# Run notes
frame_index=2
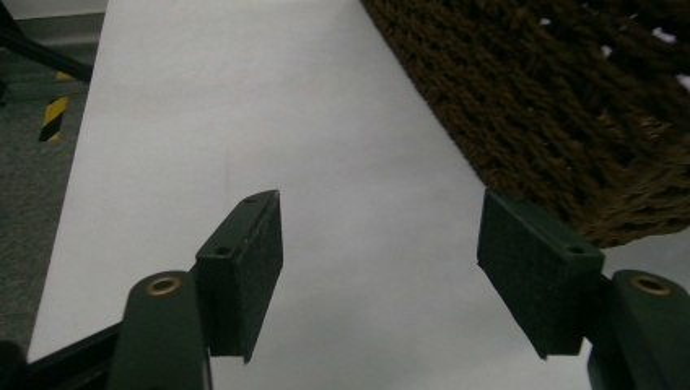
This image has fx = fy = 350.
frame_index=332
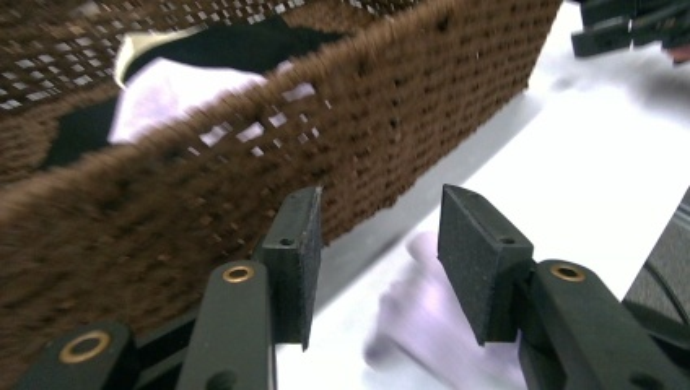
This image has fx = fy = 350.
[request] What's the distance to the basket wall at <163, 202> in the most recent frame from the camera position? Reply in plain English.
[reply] Maybe 10.7 cm.
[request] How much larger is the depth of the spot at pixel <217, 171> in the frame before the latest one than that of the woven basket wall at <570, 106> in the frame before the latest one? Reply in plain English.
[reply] 5.6 cm more distance.
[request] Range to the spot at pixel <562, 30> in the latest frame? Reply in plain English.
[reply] Around 38.3 cm.
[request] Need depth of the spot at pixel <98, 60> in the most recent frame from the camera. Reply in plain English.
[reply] The camera is 29.0 cm from the spot at pixel <98, 60> in the most recent frame.
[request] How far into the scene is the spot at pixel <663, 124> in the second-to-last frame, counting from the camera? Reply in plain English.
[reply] 9.7 cm.
